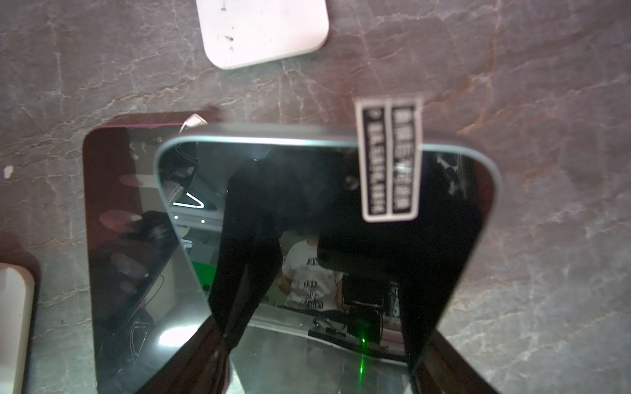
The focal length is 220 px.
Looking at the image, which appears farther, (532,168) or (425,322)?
(532,168)

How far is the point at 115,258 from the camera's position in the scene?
4.62 inches

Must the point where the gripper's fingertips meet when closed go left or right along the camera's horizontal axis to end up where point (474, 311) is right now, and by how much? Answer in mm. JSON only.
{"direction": "right", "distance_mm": 90}

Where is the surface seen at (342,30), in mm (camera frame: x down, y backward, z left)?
(-84, -122, -17)

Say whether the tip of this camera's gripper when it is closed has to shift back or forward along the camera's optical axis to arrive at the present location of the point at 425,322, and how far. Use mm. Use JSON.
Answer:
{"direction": "back", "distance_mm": 29}

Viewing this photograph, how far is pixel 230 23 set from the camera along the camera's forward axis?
4.59 inches

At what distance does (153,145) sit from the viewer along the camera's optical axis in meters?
0.12

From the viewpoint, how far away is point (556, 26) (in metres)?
0.12

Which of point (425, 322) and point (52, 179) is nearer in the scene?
point (425, 322)

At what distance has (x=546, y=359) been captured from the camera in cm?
12.2

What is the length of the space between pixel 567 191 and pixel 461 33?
99 millimetres

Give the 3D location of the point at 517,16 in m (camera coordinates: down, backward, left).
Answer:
(-0.089, -0.120, -0.112)

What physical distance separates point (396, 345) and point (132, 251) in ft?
0.44

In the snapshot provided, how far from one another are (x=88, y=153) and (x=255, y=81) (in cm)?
9.5

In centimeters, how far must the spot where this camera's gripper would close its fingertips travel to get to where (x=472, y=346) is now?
9.8

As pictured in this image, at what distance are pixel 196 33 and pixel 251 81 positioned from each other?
4.1 centimetres

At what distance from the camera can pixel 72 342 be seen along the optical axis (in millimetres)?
129

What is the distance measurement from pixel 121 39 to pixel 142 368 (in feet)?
0.56

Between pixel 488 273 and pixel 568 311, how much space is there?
4.7cm

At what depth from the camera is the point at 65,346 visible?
12.9cm

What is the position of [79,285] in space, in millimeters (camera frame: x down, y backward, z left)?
(50, -128, 135)

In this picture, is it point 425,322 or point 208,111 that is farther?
point 208,111

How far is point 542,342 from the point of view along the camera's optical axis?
12.2 centimetres

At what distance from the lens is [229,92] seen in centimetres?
12.5

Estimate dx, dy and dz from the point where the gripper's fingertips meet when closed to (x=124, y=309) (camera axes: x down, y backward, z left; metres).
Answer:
(0.008, -0.024, 0.102)
